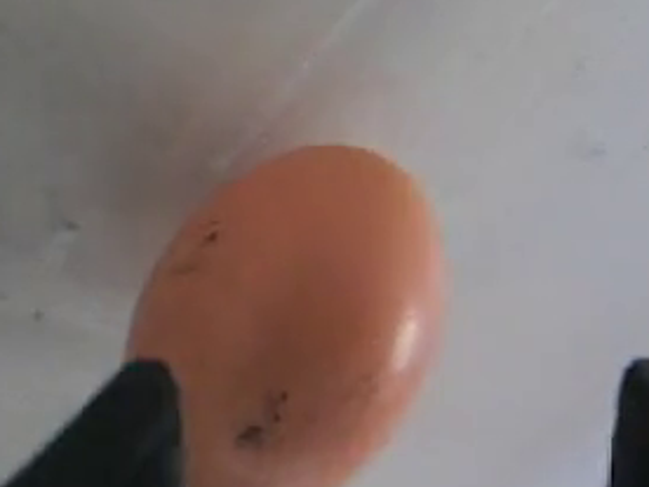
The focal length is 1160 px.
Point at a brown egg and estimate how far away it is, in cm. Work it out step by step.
Position in the image: (292, 299)
Opposite edges: (238, 180), (353, 471)
Span in the image = sqrt((353 - 238)^2 + (471 - 180)^2) = 313 px
Actual span: about 4.4 cm
Distance from the camera = focal length * actual span / span in the image = 1160 * 4.4 / 313 = 16.3 cm
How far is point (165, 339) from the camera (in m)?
0.156
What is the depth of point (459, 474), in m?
0.237
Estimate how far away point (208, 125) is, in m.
0.178
